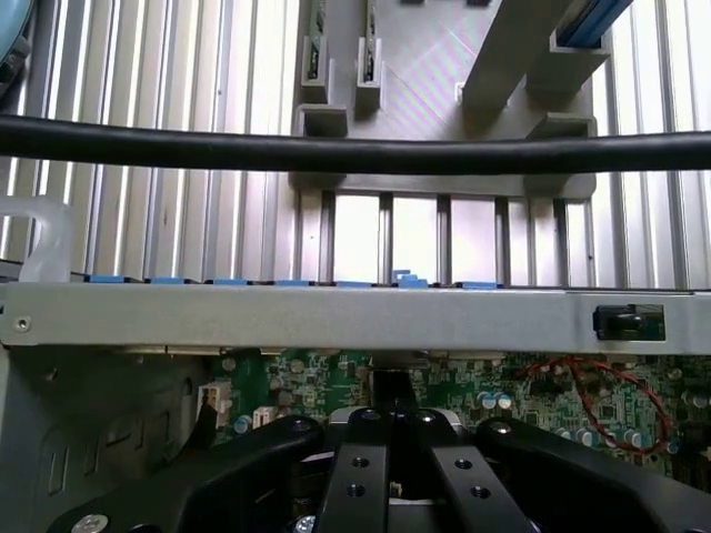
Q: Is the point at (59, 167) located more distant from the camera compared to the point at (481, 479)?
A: Yes
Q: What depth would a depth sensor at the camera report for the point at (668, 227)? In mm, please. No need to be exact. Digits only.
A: 297
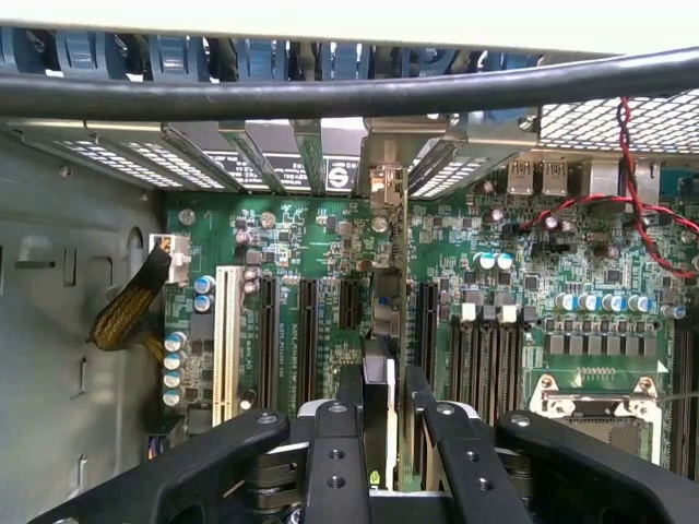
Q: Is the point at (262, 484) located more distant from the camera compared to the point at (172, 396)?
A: No
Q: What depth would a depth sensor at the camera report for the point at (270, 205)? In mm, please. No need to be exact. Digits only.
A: 226
